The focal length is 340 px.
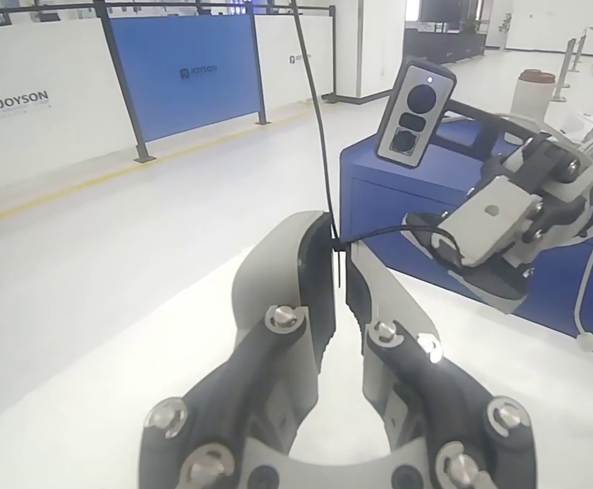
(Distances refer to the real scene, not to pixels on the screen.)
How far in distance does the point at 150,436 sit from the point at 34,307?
1967 millimetres

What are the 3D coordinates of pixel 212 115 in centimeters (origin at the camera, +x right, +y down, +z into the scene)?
(-81.5, -125.3, 344.5)

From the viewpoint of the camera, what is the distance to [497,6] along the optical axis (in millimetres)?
5016

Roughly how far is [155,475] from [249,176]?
8.931 feet

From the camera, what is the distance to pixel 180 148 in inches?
133.01

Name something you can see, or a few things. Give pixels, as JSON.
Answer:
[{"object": "black zip tie", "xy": [314, 104]}]

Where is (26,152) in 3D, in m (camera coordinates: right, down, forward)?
(-1.921, -0.650, 2.594)

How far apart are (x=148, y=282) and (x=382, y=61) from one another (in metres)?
4.025

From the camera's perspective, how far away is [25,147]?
8.449 feet

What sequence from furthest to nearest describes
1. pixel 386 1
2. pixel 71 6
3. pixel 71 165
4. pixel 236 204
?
pixel 386 1
pixel 71 165
pixel 71 6
pixel 236 204

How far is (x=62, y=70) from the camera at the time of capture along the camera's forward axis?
8.316 feet

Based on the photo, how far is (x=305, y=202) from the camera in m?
2.269

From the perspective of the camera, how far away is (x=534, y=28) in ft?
16.287

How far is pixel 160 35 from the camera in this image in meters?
2.859

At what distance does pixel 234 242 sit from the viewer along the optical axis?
1943 millimetres

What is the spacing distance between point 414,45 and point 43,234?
5308mm

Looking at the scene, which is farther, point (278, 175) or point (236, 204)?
point (278, 175)

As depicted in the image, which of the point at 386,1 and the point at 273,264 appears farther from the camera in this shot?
the point at 386,1
